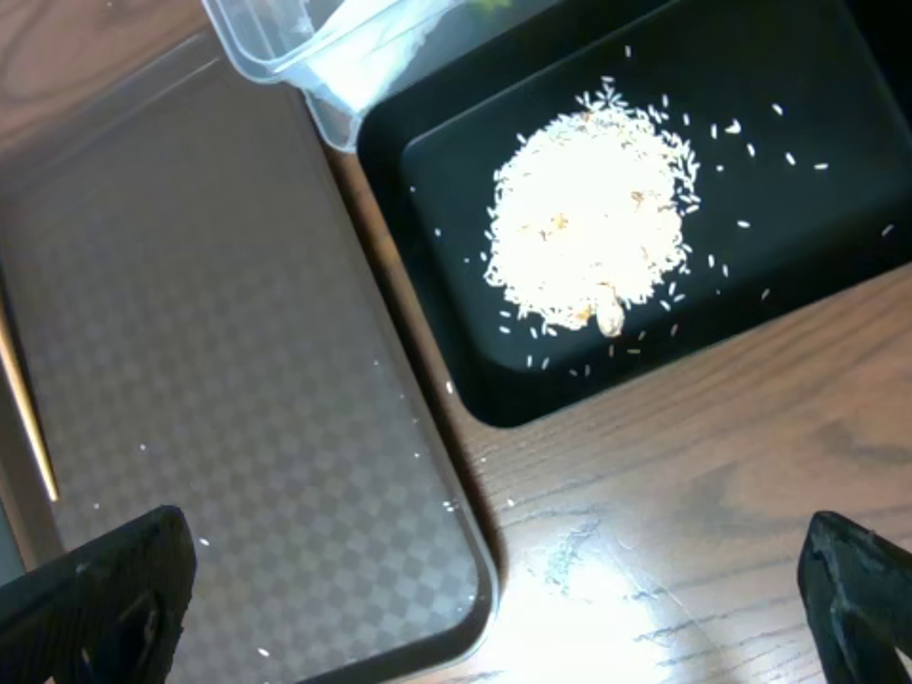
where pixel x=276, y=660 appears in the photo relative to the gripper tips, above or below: Below.
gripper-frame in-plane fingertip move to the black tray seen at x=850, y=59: Right 182 mm / up 72 mm.
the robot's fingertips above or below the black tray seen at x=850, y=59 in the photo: Below.
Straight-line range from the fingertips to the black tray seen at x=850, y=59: 334 mm.
